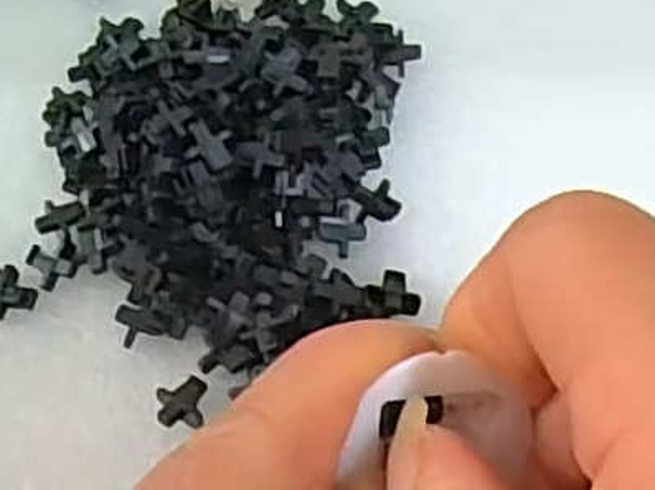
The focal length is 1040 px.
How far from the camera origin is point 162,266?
20.8cm

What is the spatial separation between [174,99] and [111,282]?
1.59 inches

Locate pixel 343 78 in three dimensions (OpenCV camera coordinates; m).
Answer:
(0.004, -0.036, 0.226)

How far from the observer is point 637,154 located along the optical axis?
0.228m

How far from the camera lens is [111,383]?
0.201 metres

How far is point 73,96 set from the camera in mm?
233

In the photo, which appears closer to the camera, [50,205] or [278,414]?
[278,414]

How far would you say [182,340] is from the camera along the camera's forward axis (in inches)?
8.07

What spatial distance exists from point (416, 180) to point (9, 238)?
87mm

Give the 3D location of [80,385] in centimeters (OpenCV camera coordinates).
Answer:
(-4.8, 2.7, 20.1)

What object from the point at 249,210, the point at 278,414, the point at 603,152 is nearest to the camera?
the point at 278,414

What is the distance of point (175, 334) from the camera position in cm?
20.5

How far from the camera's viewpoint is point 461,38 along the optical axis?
0.244 meters

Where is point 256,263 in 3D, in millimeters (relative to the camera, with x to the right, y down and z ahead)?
(-14, 4, 202)

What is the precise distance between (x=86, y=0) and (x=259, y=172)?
74 millimetres

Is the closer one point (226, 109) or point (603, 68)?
point (226, 109)

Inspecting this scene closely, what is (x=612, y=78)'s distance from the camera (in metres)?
0.238

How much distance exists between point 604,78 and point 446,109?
3.7 cm

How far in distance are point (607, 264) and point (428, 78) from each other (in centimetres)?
12.1

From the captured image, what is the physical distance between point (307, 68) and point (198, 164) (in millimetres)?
35

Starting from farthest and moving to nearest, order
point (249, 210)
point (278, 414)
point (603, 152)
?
point (603, 152) > point (249, 210) > point (278, 414)

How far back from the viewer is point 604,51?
24.2cm

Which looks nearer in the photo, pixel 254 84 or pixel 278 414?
pixel 278 414
